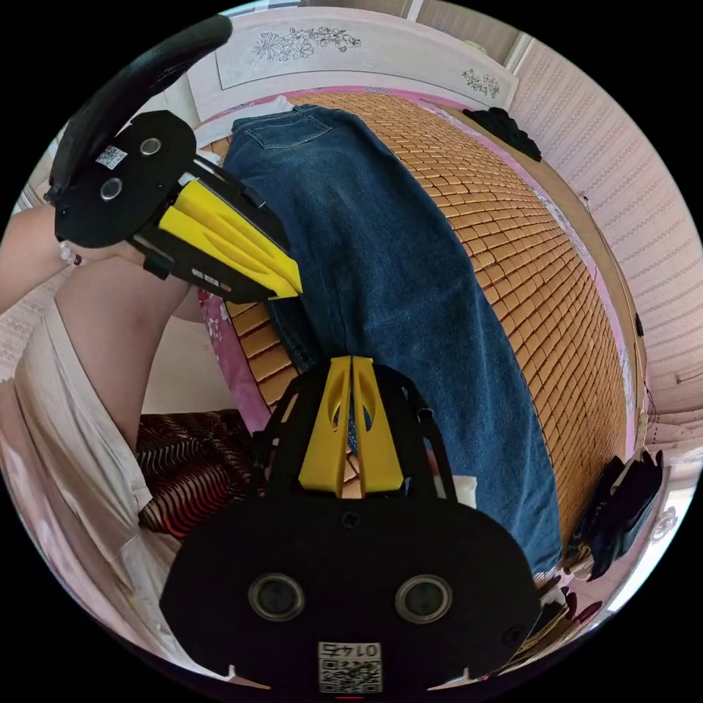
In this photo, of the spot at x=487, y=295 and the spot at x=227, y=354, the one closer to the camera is the spot at x=227, y=354.
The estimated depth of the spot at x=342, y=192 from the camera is 19 cm.
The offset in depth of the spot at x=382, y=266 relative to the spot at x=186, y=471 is -5 cm.
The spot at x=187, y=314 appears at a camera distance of 32 cm.
